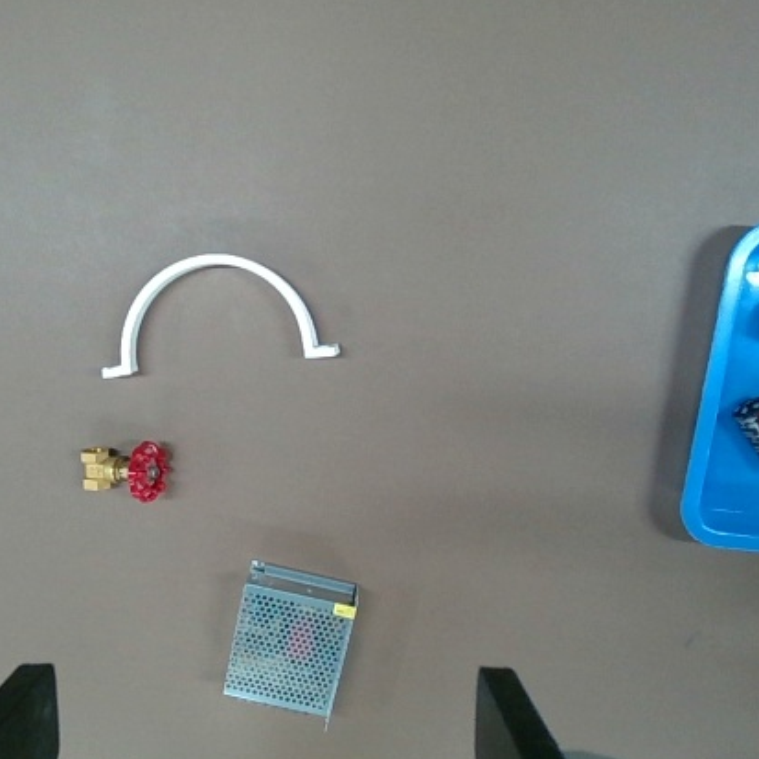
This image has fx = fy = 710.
[request] Tell me the horizontal and vertical moves to align the end effector with the white curved clip @ (315, 351).
[reply] 1.3 centimetres to the right, 9.5 centimetres up.
[request] how far till the fingertips are even with the white curved clip @ (315, 351)
[reply] 42.9 centimetres.
